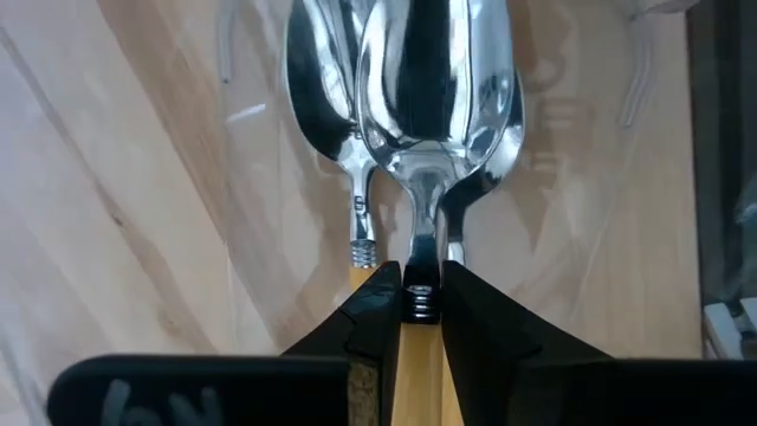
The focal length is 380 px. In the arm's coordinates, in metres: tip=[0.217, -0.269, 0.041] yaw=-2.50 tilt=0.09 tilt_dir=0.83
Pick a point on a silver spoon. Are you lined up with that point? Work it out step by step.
Silver spoon: pixel (324, 28)
Spot straight below the gripper: (417, 283)
Error right in the image: about -0.030 m
Error up in the image: about 0.069 m
Image right, in the arm's axes = (cos(yaw), sin(yaw)) = (cos(-2.50), sin(-2.50)) = (-0.801, -0.598)
Image up, in the arm's axes = (-sin(yaw), cos(yaw)) = (0.598, -0.801)
Move = error right * image right + error up * image up = -0.030 * (-0.801, -0.598) + 0.069 * (0.598, -0.801) = (0.065, -0.037) m
New position = tip + move = (0.217, -0.269) + (0.065, -0.037) = (0.282, -0.306) m
Distance to move = sqrt(0.065^2 + (-0.037)^2) = 0.075 m
Lined up (within 0.02 m)? 0.075 >= 0.02, so no
